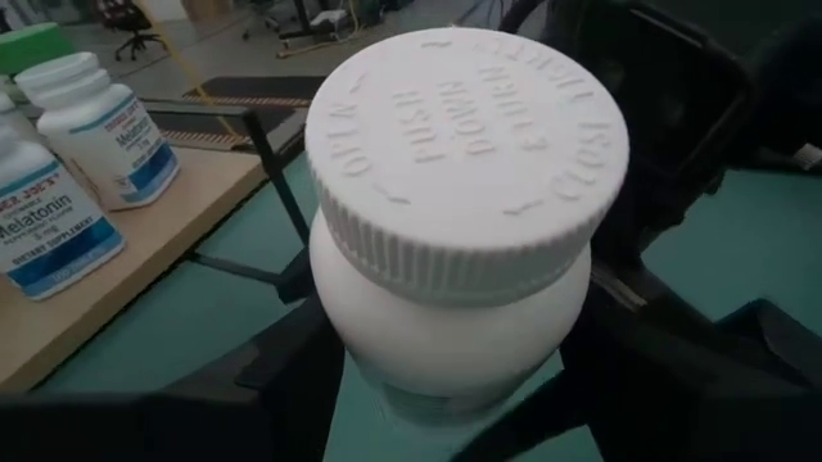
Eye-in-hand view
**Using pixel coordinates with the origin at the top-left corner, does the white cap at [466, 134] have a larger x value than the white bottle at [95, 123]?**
Yes.

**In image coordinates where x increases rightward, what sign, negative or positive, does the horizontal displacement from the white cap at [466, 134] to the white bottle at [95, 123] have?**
Negative.

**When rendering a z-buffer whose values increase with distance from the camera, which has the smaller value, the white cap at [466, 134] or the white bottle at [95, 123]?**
The white cap.

